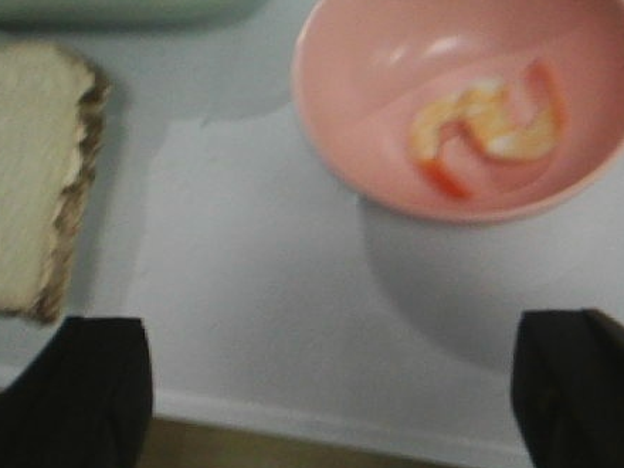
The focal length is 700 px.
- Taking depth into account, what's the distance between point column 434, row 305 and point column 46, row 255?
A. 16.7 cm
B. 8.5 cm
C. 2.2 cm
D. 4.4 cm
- A
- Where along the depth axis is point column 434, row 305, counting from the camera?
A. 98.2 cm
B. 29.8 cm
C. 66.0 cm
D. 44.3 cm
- B
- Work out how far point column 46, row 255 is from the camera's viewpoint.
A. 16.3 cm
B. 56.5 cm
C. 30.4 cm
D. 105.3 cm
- C
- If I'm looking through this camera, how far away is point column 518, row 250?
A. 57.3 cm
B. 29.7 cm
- B
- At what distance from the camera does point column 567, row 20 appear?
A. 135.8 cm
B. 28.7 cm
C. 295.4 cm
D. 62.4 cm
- B
